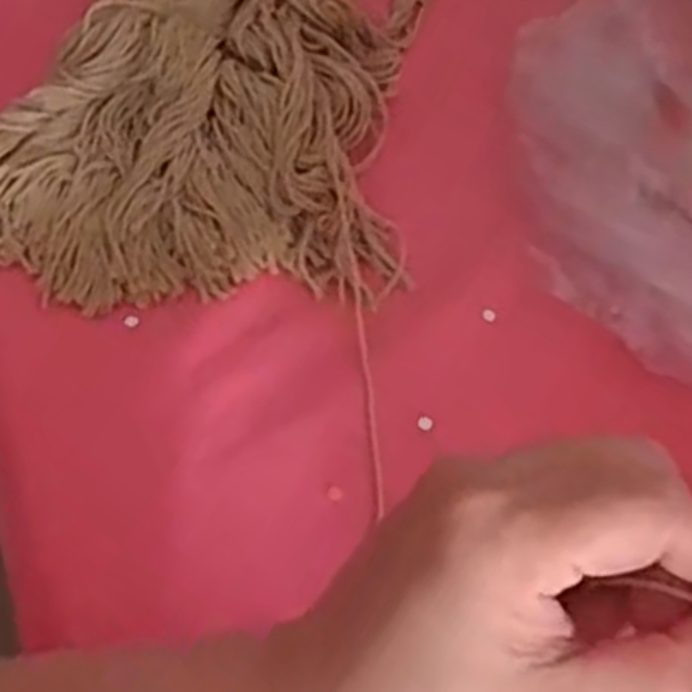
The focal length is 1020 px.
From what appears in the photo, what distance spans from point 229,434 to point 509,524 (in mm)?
172

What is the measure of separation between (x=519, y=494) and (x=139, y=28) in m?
0.287

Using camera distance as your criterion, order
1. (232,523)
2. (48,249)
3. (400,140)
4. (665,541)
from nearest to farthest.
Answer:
(665,541)
(232,523)
(48,249)
(400,140)

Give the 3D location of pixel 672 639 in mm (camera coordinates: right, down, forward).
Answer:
(71, 63, 236)

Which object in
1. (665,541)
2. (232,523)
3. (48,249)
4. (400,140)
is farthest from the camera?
(400,140)

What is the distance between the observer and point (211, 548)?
1.175 ft

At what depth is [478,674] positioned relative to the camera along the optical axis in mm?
229

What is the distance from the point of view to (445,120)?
0.527 m

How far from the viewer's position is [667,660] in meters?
0.230

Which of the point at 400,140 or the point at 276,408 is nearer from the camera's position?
the point at 276,408

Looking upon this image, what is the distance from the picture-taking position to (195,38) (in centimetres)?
42.2

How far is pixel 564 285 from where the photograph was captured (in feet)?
1.352

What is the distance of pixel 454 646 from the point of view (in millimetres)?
228

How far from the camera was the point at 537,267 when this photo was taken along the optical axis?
16.38 inches

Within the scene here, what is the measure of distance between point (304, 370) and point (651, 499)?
19.0cm

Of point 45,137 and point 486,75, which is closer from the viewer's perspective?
point 45,137

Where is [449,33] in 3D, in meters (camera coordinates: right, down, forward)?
(0.055, -0.166, 0.534)

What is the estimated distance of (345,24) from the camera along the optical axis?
1.562 feet

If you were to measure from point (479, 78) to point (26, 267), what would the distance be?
266 mm

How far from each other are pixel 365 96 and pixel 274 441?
16.2cm

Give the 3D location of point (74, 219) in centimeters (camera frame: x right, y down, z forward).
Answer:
(-11.0, -5.1, 40.5)

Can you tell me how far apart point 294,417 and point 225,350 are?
0.127 feet
